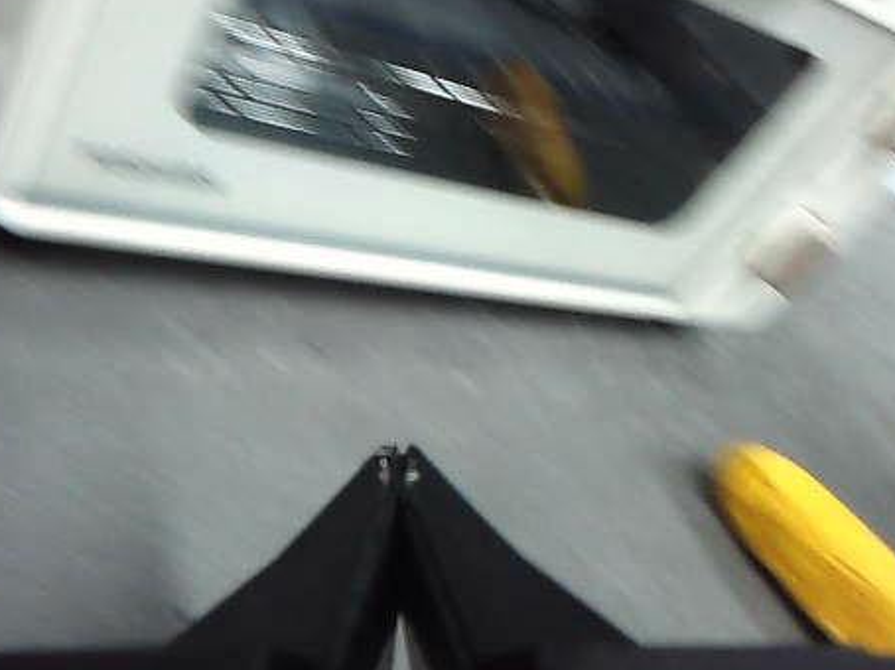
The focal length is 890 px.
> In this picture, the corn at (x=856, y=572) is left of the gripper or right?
Right.
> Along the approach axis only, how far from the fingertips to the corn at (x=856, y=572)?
159 mm.
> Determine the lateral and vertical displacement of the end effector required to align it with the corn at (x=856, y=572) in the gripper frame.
Right: 161 mm, down: 132 mm.
